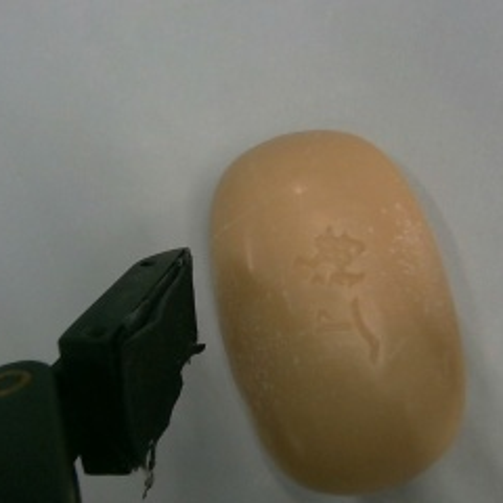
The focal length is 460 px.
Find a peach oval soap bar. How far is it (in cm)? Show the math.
Position in the image: (340, 304)
Edges: (226, 343), (447, 279)
Apparent size = sqrt((447 - 226)**2 + (343 - 279)**2) = 230 px
Physical size ~ 5.8 cm
Depth = focal length * physical size / apparent size = 460 * 5.8 / 230 = 11.6 cm
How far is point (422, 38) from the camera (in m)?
0.150
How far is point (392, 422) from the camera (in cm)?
10.6
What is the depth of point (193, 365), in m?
0.127
